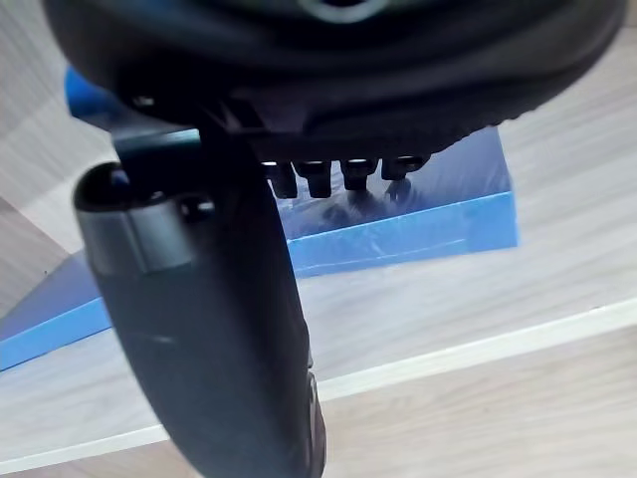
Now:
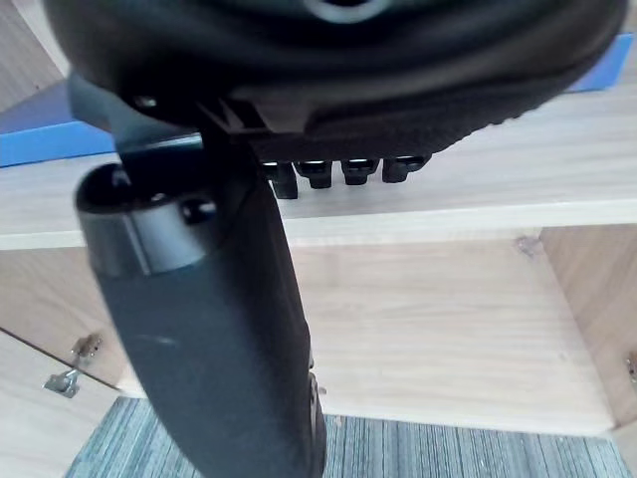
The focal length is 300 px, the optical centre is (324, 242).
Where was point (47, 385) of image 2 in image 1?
out of view
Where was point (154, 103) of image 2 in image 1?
on the gripper
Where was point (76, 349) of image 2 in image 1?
out of view
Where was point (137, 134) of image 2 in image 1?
on the gripper
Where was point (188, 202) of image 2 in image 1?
on the gripper
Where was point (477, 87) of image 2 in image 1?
on the gripper
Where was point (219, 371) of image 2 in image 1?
on the gripper
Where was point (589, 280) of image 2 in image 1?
out of view
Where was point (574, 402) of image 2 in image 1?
out of view
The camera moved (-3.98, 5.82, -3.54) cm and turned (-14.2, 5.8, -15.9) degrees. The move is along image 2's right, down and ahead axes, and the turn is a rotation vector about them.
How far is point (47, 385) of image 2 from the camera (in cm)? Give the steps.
Match in image 1: out of view, so can't triangulate
Estimated depth: about 45.7 cm
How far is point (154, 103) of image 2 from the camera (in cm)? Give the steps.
Match in image 1: it moves with the camera, so can't triangulate
Estimated depth: about 4.9 cm
